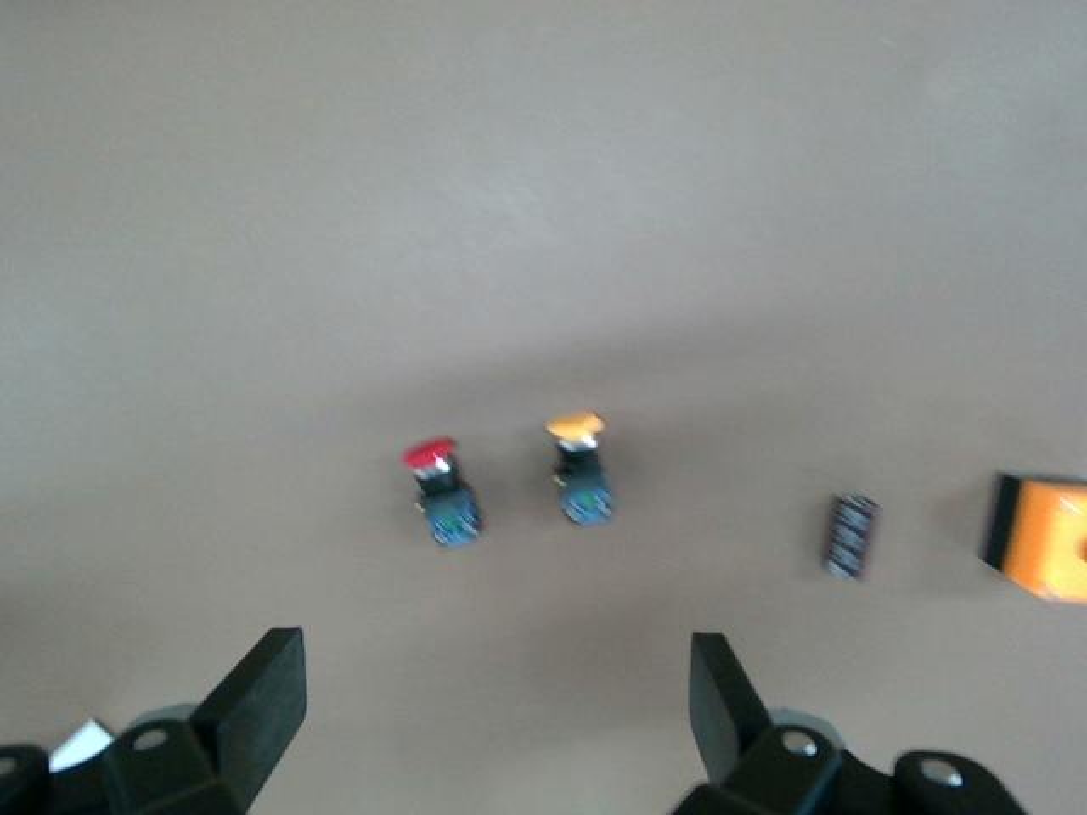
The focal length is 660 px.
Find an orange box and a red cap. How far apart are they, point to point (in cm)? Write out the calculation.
Orange box: pixel (1036, 544), depth ≈ 48.1 cm
Red cap: pixel (432, 450), depth ≈ 49.8 cm
Offset in the image plane ≈ 45.4 cm
Depth offset = 49.8 - 48.1 = 1.7 cm
Distance = √(offset in the image plane² + depth offset²) = √(45.4² + 1.7²) = 45.4 cm
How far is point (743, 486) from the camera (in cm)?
52.4
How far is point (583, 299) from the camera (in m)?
0.49
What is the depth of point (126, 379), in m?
0.50
